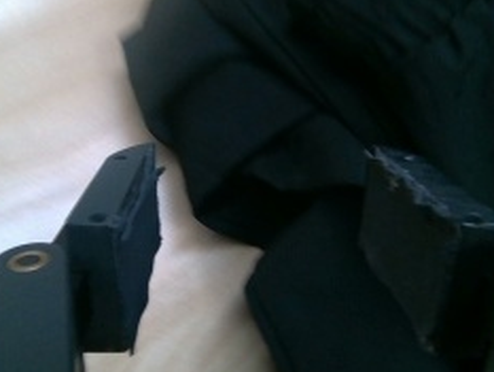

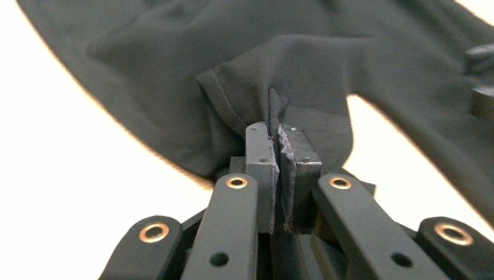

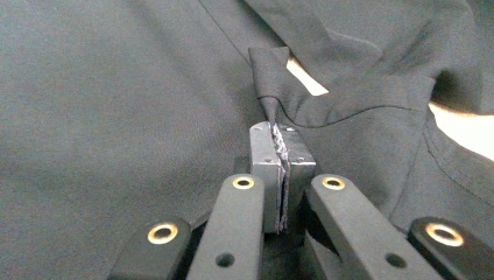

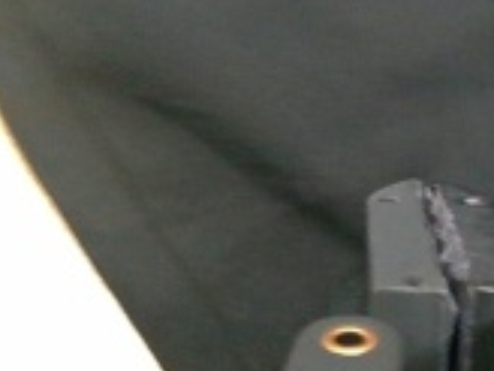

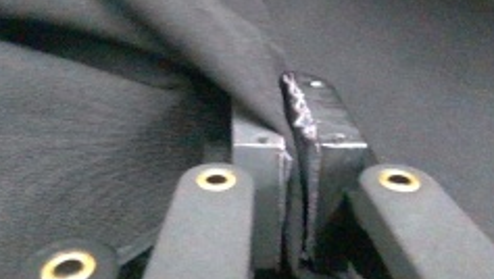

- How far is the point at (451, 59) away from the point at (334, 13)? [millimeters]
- 48 mm.
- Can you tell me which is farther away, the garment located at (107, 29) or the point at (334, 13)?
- The point at (334, 13).
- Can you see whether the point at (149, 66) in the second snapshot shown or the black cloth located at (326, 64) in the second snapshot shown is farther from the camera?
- The black cloth located at (326, 64) in the second snapshot shown.
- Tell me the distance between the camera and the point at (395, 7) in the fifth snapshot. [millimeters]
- 175 mm.
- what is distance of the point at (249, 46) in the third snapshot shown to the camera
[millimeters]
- 193 mm.
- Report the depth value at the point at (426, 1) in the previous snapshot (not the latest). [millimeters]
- 162 mm.
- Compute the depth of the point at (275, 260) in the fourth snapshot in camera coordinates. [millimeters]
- 150 mm.
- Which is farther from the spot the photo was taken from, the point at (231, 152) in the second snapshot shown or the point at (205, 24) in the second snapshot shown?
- The point at (205, 24) in the second snapshot shown.
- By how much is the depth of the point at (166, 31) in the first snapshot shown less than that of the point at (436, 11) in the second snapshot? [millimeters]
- 94 mm.
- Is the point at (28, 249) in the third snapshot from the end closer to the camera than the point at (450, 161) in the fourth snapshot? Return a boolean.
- True
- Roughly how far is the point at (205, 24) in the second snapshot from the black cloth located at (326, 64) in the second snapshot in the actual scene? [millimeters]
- 96 mm.
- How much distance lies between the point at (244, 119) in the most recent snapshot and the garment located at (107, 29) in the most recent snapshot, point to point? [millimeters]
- 56 mm.
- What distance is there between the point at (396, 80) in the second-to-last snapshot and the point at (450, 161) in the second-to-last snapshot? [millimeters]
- 24 mm.
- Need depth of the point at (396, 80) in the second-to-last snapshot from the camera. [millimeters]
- 159 mm.
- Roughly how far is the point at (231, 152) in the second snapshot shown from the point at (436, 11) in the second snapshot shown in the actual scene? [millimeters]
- 289 mm.
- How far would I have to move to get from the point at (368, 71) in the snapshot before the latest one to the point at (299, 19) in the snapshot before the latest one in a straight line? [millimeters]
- 20 mm.
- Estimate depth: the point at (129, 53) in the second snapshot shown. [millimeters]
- 165 mm.
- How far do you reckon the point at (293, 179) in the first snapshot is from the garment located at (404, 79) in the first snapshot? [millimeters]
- 47 mm.
